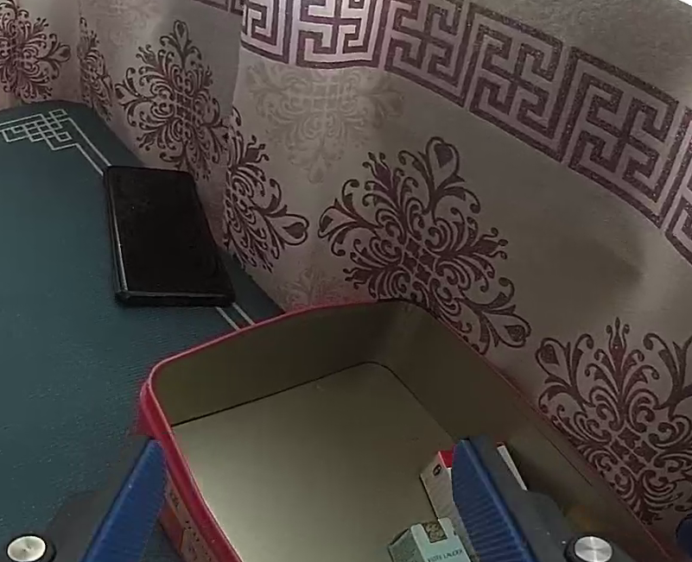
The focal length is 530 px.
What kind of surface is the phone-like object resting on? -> A dark teal covered tabletop
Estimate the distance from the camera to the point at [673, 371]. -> 0.188 metres.
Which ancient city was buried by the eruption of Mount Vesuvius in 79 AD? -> The Roman city of Pompeii was buried by that eruption.
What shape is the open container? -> It is rectangular with rounded corners.
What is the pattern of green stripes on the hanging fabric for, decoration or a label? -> It has no green stripes; its patterns are dark reddish-purple.
